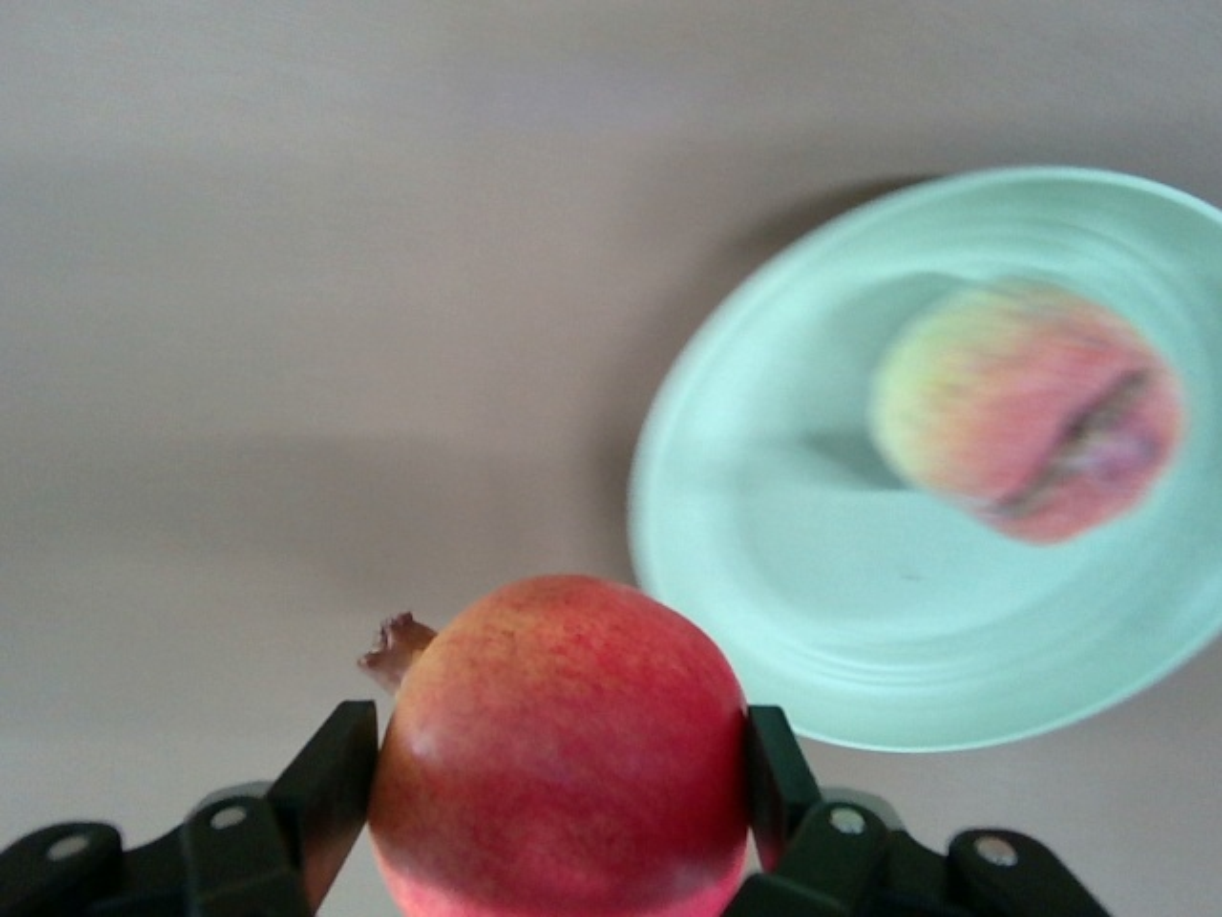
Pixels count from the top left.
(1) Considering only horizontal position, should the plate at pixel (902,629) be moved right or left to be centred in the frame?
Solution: left
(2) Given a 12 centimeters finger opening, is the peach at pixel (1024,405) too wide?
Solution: nope
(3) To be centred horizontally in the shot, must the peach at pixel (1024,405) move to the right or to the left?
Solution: left
